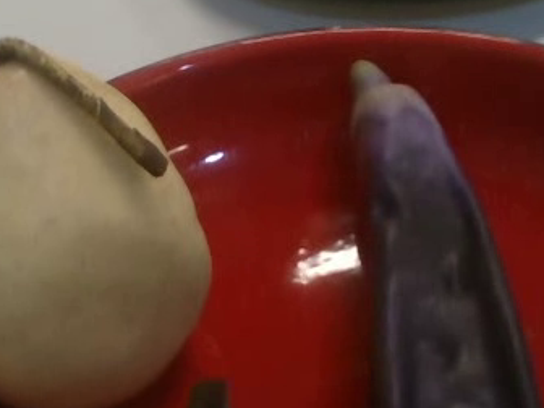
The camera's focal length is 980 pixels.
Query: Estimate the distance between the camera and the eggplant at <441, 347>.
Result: ~21.2 cm
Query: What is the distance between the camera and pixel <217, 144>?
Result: ~30.7 cm
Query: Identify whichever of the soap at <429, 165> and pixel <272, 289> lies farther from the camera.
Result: I can't find the soap in this picture.
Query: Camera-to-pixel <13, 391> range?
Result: ~21.9 cm
